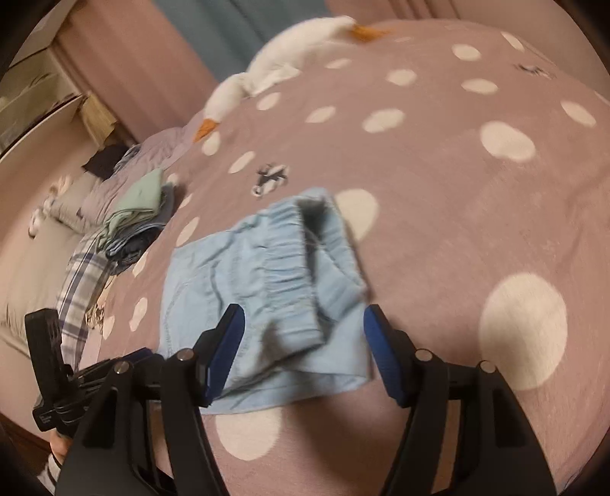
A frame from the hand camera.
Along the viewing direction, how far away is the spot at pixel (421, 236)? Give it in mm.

162 mm

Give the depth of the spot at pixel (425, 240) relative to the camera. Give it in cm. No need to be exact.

16 cm

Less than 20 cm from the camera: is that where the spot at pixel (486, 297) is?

Yes

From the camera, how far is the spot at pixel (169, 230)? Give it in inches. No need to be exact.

19 in

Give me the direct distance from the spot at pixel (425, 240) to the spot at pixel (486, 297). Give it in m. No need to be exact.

0.06 m

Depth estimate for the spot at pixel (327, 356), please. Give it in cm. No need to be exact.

13 cm

